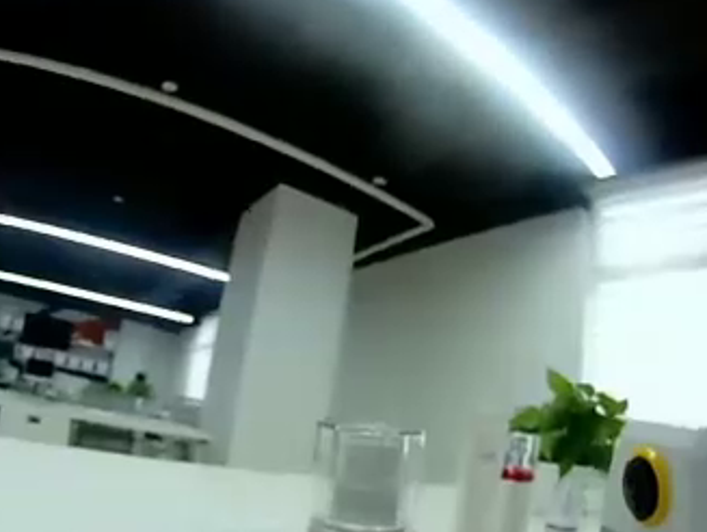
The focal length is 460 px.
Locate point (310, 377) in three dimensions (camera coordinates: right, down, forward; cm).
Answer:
(-29.4, 75.2, 303.4)

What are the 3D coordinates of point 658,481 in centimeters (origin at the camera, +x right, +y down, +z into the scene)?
(9.9, 6.2, 11.1)

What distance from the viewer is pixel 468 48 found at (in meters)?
1.88

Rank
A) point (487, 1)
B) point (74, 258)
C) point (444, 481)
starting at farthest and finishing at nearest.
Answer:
point (74, 258)
point (444, 481)
point (487, 1)

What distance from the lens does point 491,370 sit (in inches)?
114.90

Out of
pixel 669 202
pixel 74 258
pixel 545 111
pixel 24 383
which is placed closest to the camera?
pixel 545 111

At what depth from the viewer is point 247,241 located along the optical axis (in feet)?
11.32

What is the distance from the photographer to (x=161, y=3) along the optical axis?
2032 mm

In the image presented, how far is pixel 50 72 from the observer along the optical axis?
229.8cm

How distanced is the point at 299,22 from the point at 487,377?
2.48 m

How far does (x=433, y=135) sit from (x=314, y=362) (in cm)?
173.4

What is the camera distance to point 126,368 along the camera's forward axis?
16.551 feet

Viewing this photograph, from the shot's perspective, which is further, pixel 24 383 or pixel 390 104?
pixel 24 383

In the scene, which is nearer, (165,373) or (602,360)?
(602,360)

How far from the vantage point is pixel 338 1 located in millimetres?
2067

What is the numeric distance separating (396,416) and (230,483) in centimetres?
277.1

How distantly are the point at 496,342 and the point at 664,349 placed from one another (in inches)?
46.48

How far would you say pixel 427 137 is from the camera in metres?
2.95

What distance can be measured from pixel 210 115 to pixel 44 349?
340.5 cm

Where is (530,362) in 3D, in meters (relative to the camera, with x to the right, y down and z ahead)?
(1.132, 0.569, 2.714)

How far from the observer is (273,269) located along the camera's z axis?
3.09 metres

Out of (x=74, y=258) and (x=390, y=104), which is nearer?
(x=390, y=104)

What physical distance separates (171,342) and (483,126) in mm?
4496
